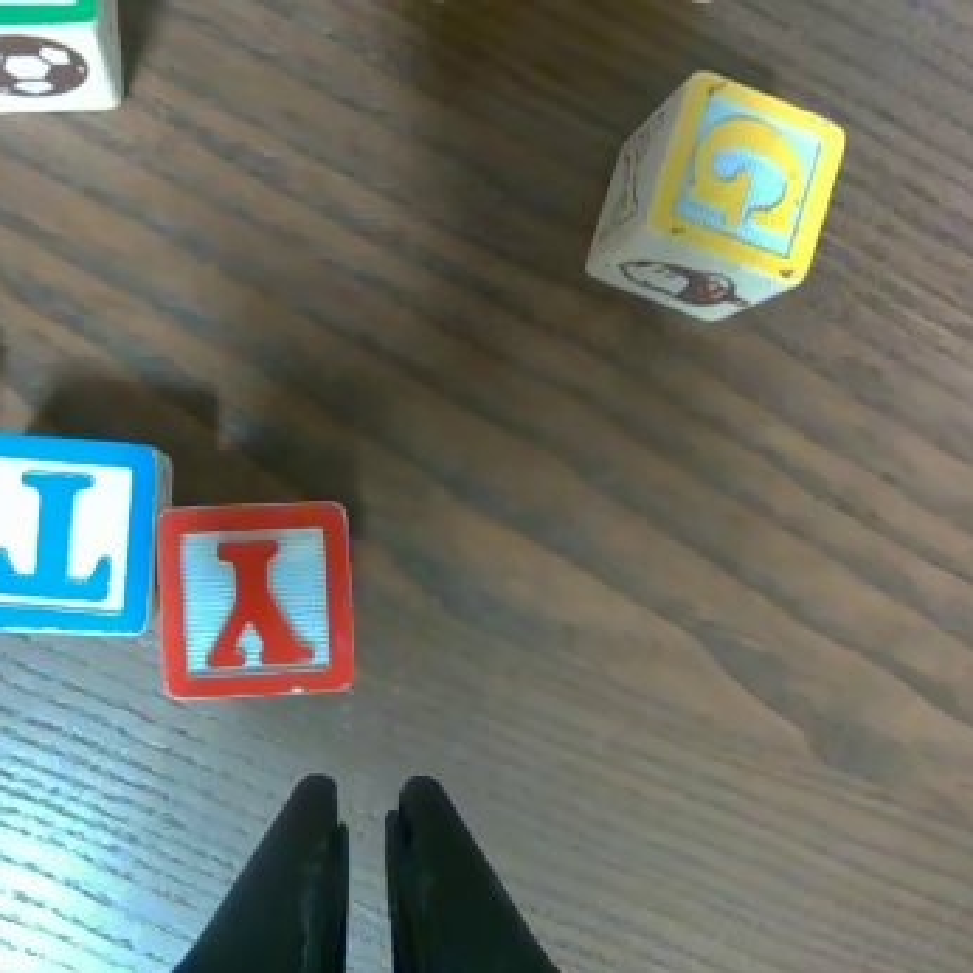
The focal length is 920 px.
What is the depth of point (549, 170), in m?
0.18
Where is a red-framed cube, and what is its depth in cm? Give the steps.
Position in the image: (257, 586)
Opposite edges: (251, 508), (259, 696)
Size in pixels = sqrt((259 - 251)**2 + (696 - 508)**2) = 188 px
Actual size ~ 3.0 cm
Distance = focal length * actual size / size in pixels = 920 * 3.0 / 188 = 14.7 cm
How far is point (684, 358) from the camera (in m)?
0.18
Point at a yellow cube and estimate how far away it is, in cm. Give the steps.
Position in the image: (732, 156)
Opposite edges: (681, 311), (755, 90)
Size in pixels = sqrt((755 - 681)**2 + (311 - 90)**2) = 233 px
Actual size ~ 4.1 cm
Distance = focal length * actual size / size in pixels = 920 * 4.1 / 233 = 16.2 cm
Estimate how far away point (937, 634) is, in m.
0.19
